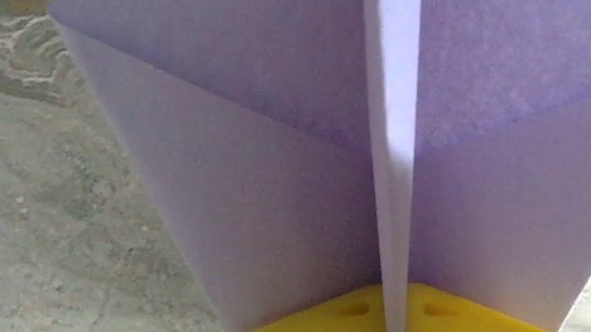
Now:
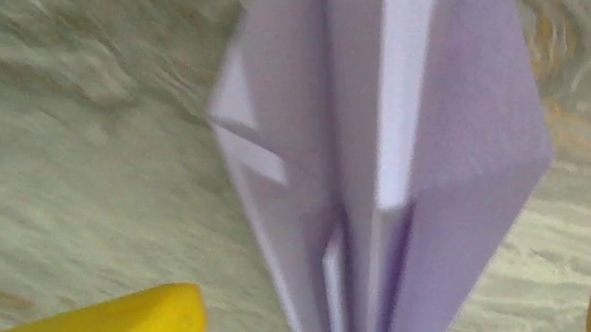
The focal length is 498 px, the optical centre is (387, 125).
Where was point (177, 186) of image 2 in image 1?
[11, 207]
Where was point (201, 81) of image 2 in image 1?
[8, 9]
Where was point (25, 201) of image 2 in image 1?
out of view
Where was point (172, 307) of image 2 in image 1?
on the gripper
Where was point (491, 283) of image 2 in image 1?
out of view
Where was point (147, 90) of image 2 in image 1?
out of view
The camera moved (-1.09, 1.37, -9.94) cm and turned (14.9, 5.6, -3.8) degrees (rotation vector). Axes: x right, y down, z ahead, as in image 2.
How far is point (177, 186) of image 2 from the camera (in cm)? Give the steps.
Same point in image 1: (11, 207)
Lens distortion: too large to triangulate
Estimated depth ≈ 18.7 cm
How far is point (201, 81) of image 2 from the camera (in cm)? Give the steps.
Same point in image 1: (8, 9)
Lens distortion: too large to triangulate
Estimated depth ≈ 19.1 cm
